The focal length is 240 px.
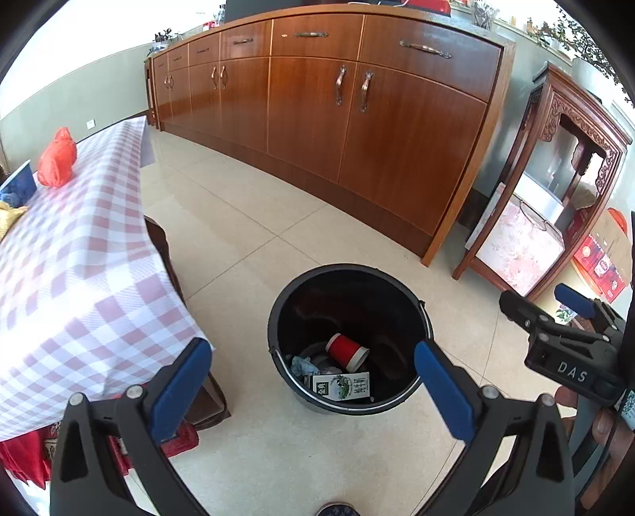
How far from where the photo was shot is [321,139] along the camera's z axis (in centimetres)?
76.2

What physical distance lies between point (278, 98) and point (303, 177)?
0.349m

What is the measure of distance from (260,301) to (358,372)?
30.6 centimetres

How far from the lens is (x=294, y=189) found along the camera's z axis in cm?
99.7

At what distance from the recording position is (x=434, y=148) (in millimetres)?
536

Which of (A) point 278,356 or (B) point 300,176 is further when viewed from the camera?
(B) point 300,176

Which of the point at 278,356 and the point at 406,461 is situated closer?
the point at 278,356

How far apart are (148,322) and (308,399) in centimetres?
20.6

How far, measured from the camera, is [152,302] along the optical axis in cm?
11.4

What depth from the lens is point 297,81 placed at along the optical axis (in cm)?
65.9

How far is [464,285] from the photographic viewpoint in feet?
2.381

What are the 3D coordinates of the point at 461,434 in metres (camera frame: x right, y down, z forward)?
(0.050, 0.054, 0.055)

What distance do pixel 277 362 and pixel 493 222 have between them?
0.672 metres

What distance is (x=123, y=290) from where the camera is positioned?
101 millimetres

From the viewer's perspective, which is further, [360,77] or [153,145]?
[153,145]

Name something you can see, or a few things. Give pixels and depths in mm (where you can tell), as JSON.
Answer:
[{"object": "milk carton", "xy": [341, 386], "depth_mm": 421}, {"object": "long wooden cabinet", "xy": [357, 119], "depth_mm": 630}, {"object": "checked counter", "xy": [79, 254]}, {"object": "black bucket", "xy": [348, 278], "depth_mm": 413}]

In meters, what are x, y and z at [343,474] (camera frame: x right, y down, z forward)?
(0.069, 0.417, 0.364)

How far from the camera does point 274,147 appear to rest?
93.0cm
